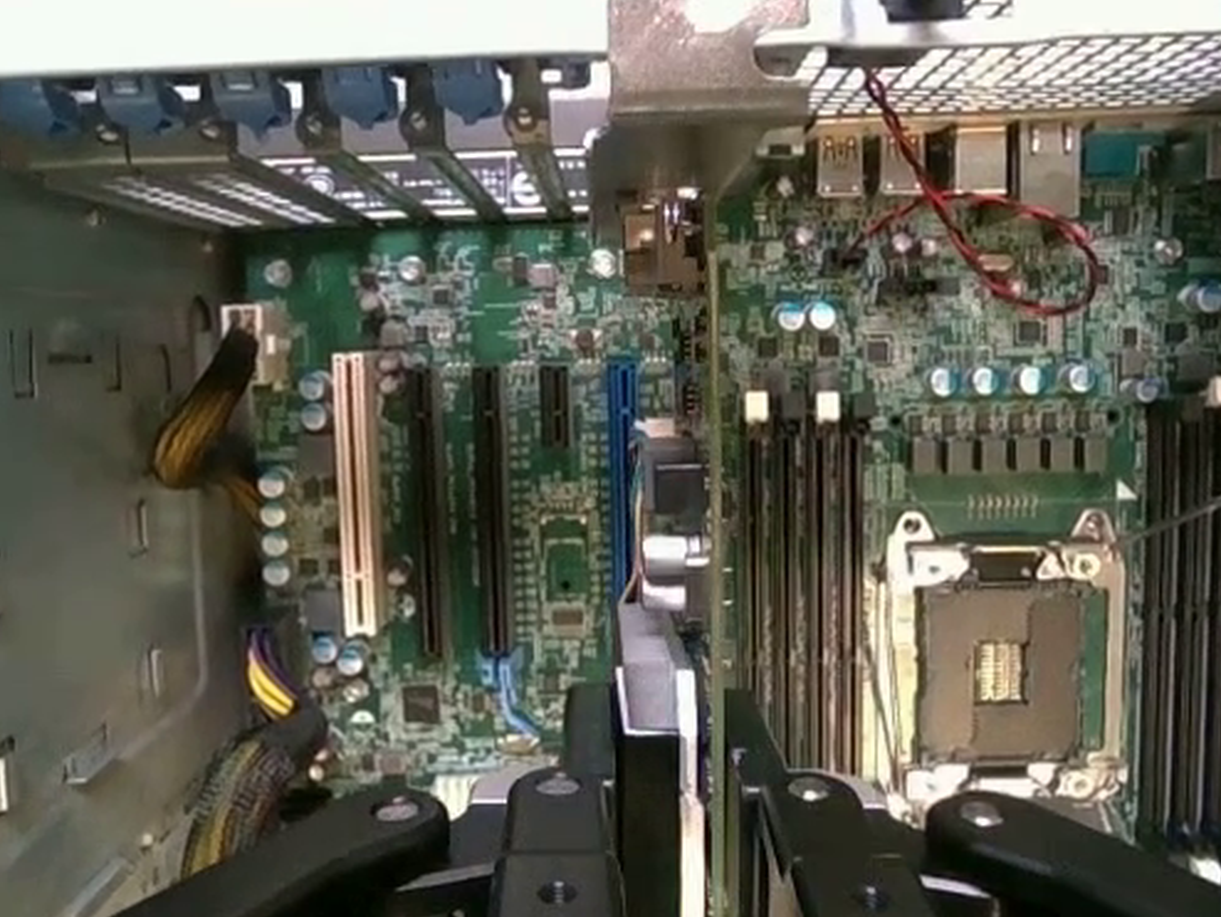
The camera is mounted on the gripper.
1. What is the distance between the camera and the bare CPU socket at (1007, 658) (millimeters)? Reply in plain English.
Looking through the camera, the bare CPU socket at (1007, 658) is about 300 millimeters away.
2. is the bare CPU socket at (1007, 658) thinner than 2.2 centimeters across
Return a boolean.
false
